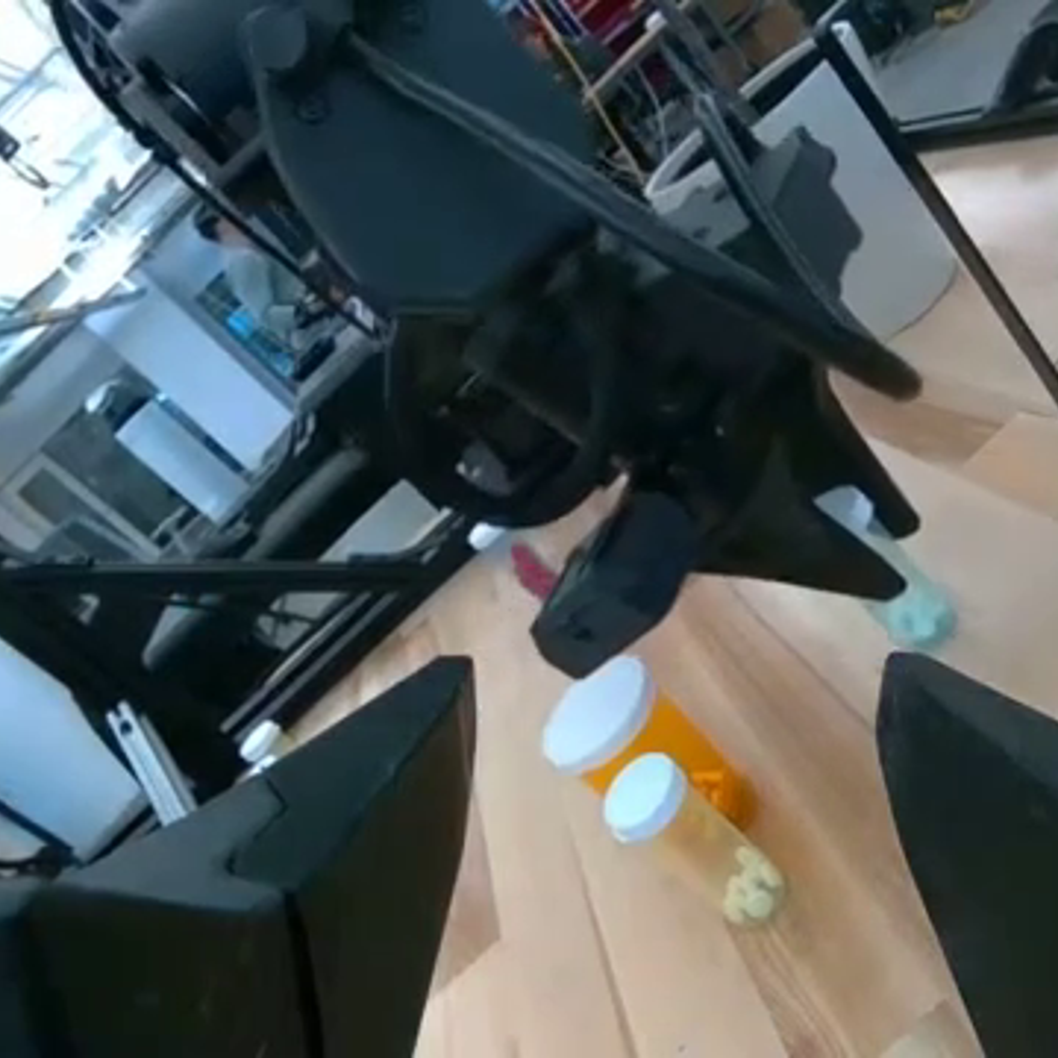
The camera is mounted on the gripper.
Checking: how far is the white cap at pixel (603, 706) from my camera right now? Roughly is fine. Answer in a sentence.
Relative to the camera, the white cap at pixel (603, 706) sits at a depth of 31 centimeters.

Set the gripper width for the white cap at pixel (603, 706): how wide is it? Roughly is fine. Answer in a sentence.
Measured across, the white cap at pixel (603, 706) comes to 4 centimeters.

